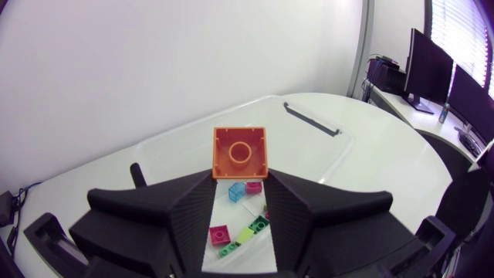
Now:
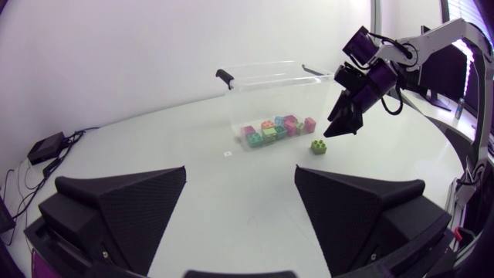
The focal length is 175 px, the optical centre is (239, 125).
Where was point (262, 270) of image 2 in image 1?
out of view
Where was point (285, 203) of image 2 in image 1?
out of view
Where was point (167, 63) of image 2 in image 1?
[95, 96]
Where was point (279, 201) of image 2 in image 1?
out of view
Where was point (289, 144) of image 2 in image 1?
hidden
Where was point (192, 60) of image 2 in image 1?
[129, 87]
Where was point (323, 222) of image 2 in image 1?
on the gripper
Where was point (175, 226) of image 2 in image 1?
out of view
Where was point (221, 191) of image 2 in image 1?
out of view
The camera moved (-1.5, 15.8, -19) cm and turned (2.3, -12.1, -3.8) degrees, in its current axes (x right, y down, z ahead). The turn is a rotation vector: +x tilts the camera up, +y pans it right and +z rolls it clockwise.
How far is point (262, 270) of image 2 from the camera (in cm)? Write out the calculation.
In image 1: out of view, so can't triangulate
Estimated depth ≈ 19.1 cm
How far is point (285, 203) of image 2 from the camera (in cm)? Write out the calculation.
In image 1: out of view, so can't triangulate
Estimated depth ≈ 29.7 cm
